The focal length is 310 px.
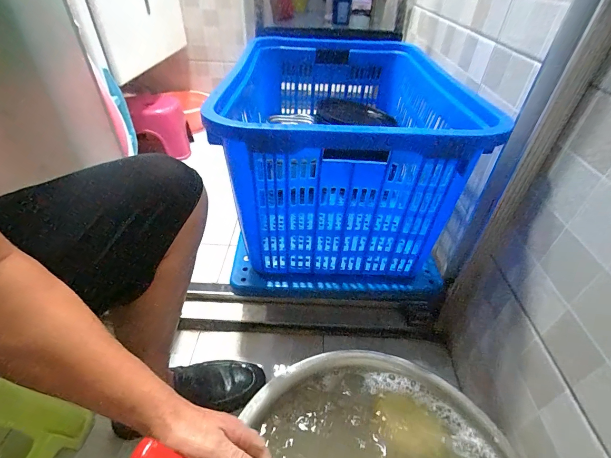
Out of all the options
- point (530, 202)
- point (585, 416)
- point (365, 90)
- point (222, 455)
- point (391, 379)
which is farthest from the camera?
point (365, 90)

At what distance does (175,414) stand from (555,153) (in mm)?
605

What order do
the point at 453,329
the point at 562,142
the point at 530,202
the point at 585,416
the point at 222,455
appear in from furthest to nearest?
1. the point at 453,329
2. the point at 530,202
3. the point at 562,142
4. the point at 585,416
5. the point at 222,455

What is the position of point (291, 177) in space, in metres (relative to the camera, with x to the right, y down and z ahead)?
(-0.023, -0.084, 0.504)

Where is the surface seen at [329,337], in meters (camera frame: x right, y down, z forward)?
(0.061, 0.268, 0.773)

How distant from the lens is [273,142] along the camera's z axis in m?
0.443

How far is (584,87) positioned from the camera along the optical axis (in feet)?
1.338

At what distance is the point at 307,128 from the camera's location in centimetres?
42.3

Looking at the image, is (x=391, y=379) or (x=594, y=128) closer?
(x=594, y=128)

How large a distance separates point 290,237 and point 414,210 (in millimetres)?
234

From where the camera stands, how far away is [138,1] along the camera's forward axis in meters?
1.227

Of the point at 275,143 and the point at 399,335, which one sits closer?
the point at 275,143

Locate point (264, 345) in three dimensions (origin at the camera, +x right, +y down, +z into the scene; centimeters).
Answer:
(-10.0, 28.5, 76.4)

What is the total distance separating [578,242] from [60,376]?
0.631 m

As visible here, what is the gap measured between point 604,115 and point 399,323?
549 mm

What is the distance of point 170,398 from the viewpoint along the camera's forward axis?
1.142ft

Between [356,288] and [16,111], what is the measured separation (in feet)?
2.145

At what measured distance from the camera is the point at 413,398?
535mm

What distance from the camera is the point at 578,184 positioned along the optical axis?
41.5cm

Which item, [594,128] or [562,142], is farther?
[562,142]

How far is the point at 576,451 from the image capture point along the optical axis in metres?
0.393

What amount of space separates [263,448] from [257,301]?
0.441 meters

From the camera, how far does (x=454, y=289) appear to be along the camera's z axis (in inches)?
27.22
